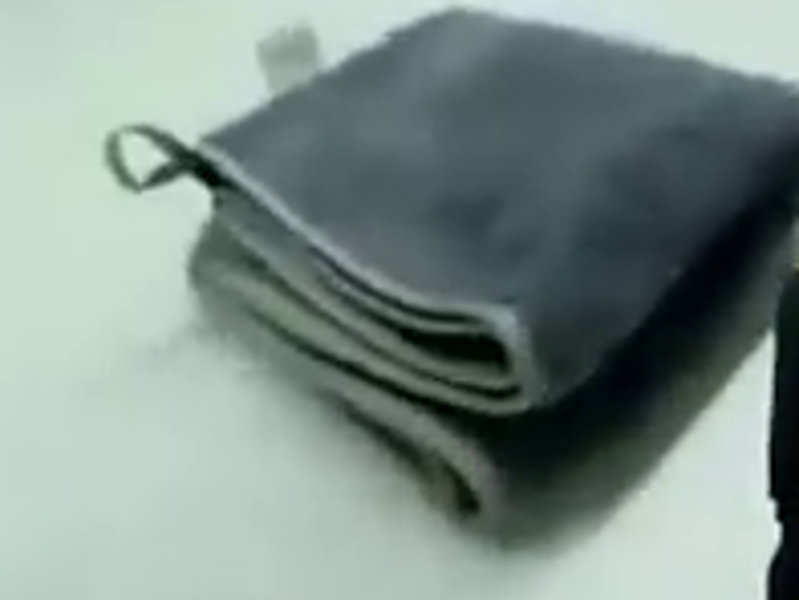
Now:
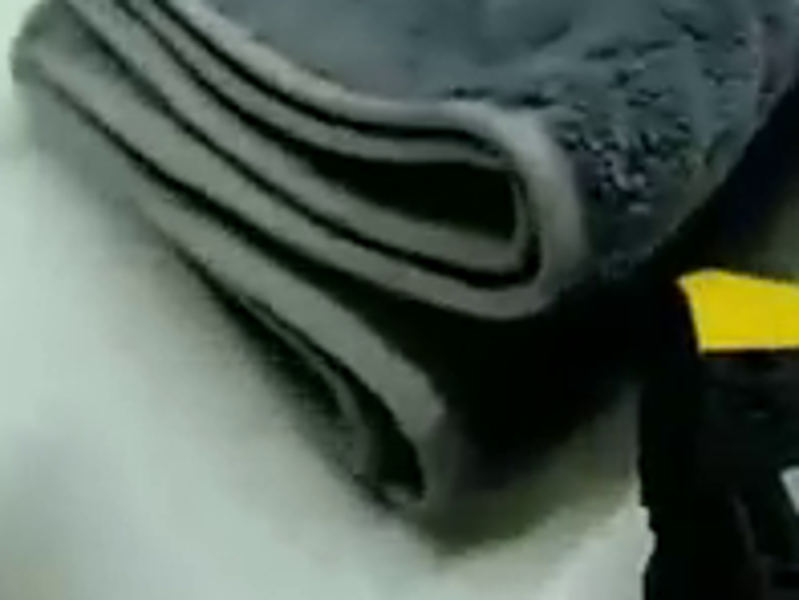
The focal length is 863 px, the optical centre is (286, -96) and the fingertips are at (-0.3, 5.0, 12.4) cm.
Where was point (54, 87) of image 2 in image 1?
[224, 289]
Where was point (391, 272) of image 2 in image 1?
[448, 394]
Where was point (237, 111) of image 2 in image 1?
[351, 303]
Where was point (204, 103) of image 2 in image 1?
[330, 298]
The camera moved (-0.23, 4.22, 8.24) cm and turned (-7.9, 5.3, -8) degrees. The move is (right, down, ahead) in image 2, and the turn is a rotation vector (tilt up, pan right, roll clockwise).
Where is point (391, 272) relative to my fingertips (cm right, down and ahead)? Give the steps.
Match in image 1: (448, 394)
Lens distortion: too large to triangulate
Depth ≈ 11.0 cm
Right of the camera ≈ 1.4 cm
Down from the camera ≈ 5.0 cm
Offset = (right, down, depth) - fingertips = (1.4, 5.0, 11.0) - (-0.3, 5.0, 12.4) = (1.7, 0.0, -1.4) cm
If I closed now, would that point be between the fingertips? yes
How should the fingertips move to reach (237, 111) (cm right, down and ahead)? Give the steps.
Match in image 1: (351, 303)
Lens distortion: too large to triangulate
Depth ≈ 13.8 cm
Right of the camera = (x - centre x) × depth / focal length = (237 - 286) × 13.8 / 863 = -0.8 cm
Down from the camera = (y - centre y) × depth / focal length = (111 - (-96)) × 13.8 / 863 = 3.3 cm
Offset = (right, down, depth) - fingertips = (-0.8, 3.3, 13.8) - (-0.3, 5.0, 12.4) = (-0.5, -1.7, 1.4) cm
If I closed now, would that point be between the fingertips? maybe
